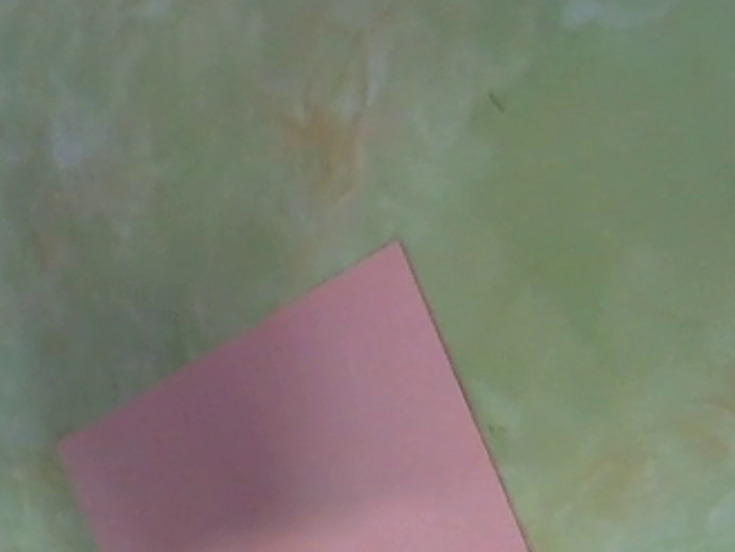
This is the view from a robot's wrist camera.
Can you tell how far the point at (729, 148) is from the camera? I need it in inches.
5.4 in
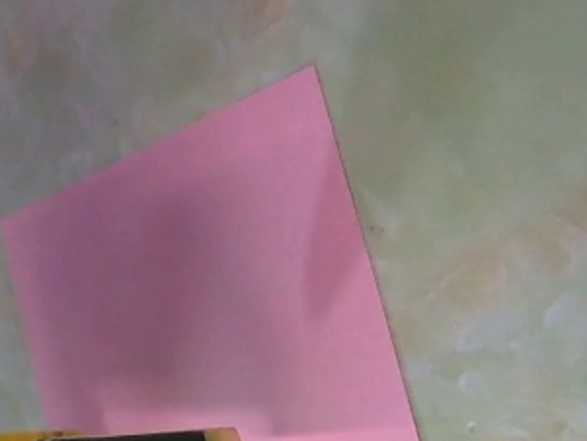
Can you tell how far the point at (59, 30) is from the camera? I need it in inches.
10.8 in
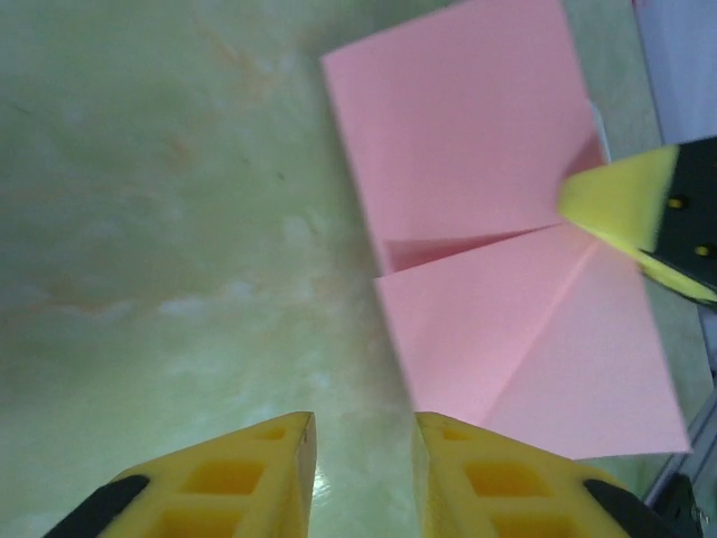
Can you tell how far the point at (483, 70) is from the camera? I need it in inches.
7.0 in
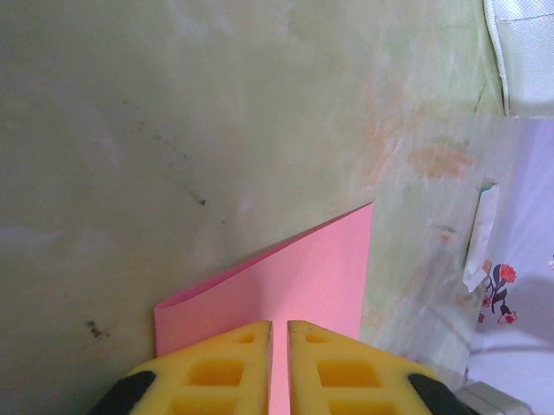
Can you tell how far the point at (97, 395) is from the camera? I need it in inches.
2.5 in
